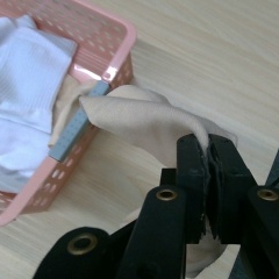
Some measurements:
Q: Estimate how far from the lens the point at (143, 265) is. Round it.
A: approx. 5cm
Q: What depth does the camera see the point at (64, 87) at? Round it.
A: approx. 32cm
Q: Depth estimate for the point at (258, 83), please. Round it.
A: approx. 31cm
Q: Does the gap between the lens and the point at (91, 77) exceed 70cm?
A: nope
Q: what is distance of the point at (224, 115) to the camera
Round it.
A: approx. 30cm
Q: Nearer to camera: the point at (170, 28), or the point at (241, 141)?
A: the point at (241, 141)
